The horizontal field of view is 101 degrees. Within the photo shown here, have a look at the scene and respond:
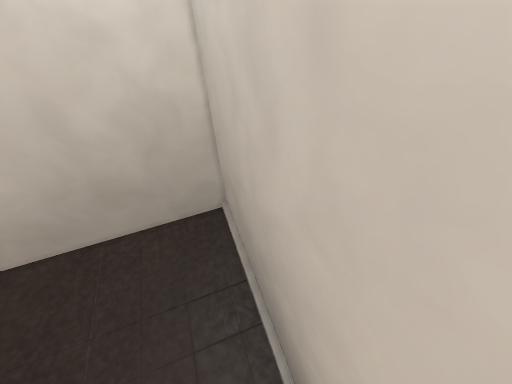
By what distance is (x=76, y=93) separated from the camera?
1078 millimetres

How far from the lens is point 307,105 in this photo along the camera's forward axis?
0.323 metres

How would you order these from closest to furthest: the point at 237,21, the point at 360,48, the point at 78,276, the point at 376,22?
the point at 376,22, the point at 360,48, the point at 237,21, the point at 78,276

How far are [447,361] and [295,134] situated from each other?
343 mm

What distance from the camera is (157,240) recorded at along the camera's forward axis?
182.6cm

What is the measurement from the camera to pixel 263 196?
70.9 centimetres

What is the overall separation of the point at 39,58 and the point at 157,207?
3.653 feet

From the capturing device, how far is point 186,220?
1966 millimetres

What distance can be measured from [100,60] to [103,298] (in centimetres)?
150.9

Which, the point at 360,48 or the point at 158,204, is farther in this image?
the point at 158,204

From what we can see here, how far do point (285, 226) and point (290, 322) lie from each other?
0.496m

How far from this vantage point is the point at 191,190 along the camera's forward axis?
5.864 feet

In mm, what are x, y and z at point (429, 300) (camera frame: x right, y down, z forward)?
(173, 108, 213)

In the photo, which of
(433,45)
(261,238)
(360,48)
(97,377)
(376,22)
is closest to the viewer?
(433,45)

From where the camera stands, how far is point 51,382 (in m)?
1.208

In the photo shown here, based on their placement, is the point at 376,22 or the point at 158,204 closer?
the point at 376,22

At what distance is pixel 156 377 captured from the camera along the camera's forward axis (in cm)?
121.5

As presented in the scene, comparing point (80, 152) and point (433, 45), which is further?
point (80, 152)

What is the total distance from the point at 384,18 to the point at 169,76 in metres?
1.250

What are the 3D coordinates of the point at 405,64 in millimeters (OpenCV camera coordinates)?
(122, -104, 174)

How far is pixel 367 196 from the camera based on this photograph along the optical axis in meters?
0.255

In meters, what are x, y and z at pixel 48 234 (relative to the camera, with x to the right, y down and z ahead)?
(-1.545, 0.317, 1.587)

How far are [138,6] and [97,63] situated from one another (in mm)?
328
